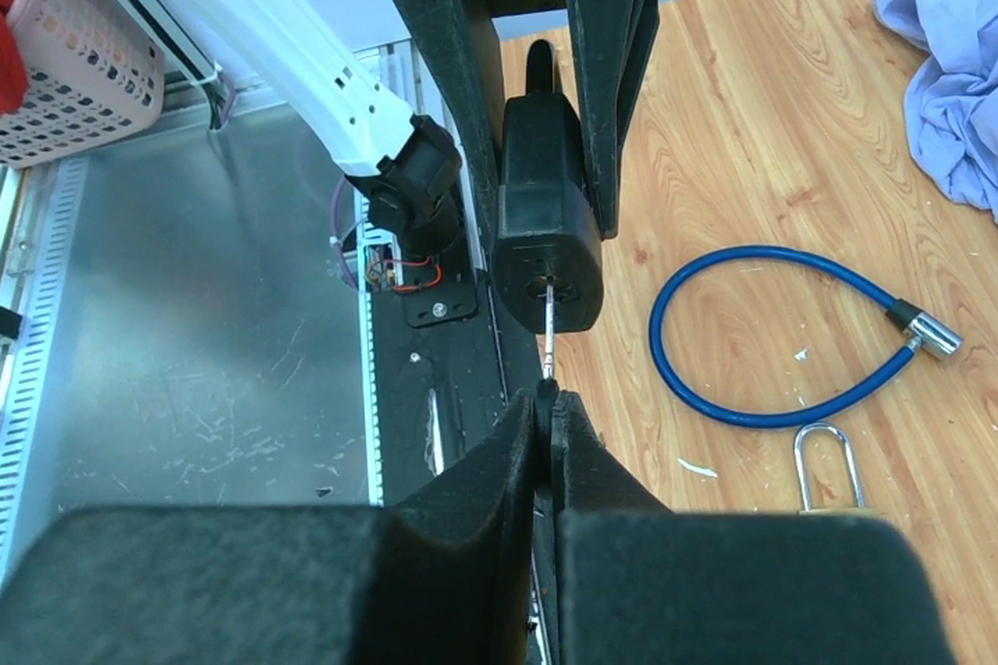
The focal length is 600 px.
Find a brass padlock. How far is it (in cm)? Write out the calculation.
Position in the image: (808, 429)
Opposite edges: (798, 474), (856, 467)
Size in pixels = √((856 - 798)² + (474 - 467)²) = 58 px
Real size ≈ 4.7 cm
Depth = focal length · real size / size in pixels = 600 · 4.7 / 58 = 48.6 cm
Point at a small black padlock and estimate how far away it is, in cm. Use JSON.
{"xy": [544, 251], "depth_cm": 15.0}
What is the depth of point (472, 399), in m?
0.54
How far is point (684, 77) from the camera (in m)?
0.68
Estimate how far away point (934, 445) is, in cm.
48.0
